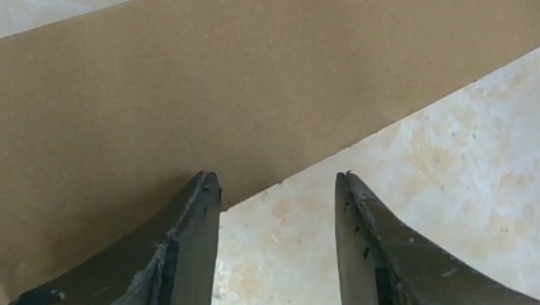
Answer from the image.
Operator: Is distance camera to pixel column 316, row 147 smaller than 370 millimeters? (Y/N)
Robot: Y.
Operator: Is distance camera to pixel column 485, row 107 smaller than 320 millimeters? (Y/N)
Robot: N.
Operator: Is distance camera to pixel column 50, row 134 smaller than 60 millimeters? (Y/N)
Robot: N.
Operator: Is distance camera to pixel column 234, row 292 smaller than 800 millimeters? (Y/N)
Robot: Y.
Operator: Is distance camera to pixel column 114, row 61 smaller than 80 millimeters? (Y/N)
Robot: N.
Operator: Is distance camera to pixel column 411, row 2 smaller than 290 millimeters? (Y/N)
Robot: Y.
